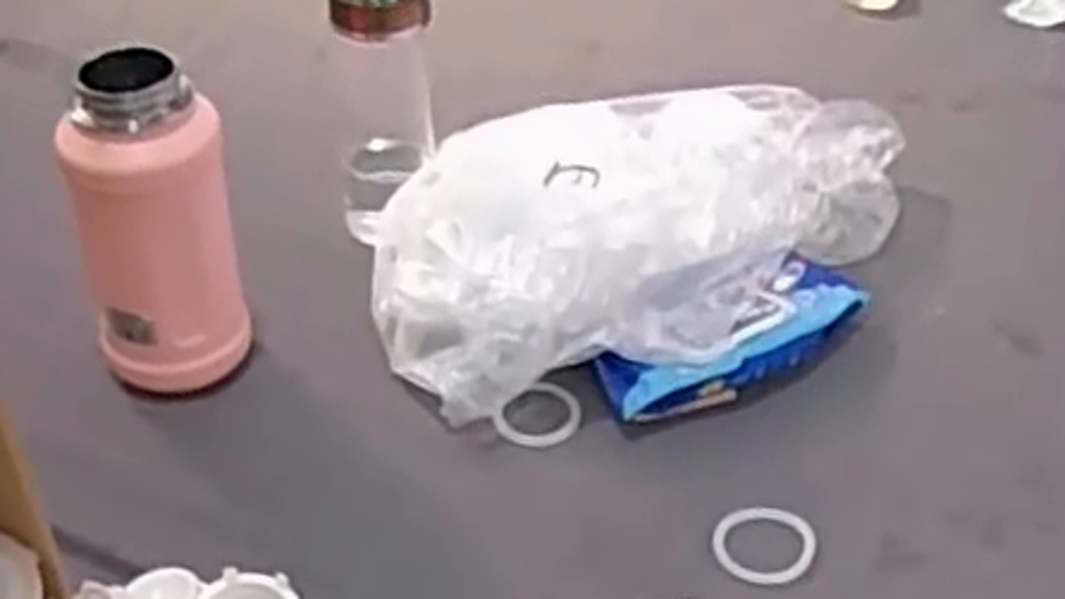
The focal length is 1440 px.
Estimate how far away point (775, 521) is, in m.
0.835
